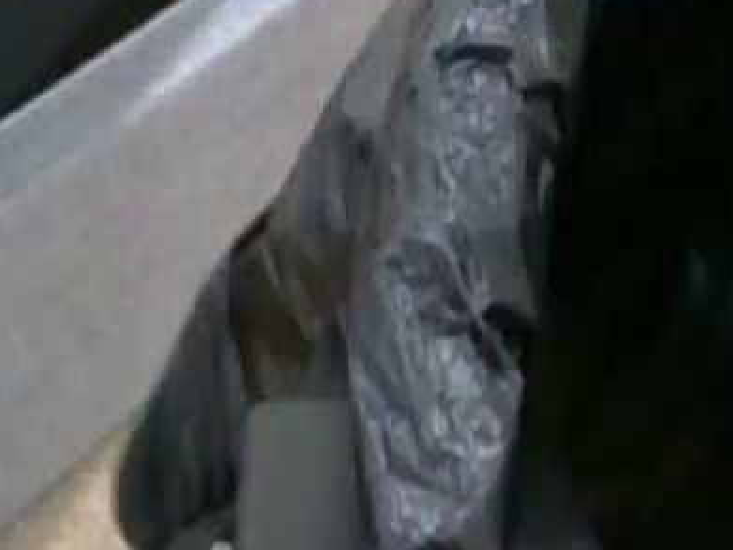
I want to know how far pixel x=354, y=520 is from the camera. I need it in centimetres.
10.6 centimetres
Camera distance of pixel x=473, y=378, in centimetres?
11.0 centimetres
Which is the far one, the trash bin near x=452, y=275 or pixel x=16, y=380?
pixel x=16, y=380
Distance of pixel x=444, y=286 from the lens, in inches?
4.5 inches
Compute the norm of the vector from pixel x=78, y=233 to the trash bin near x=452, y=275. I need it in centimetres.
45.0 centimetres
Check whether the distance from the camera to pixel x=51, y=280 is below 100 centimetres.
yes
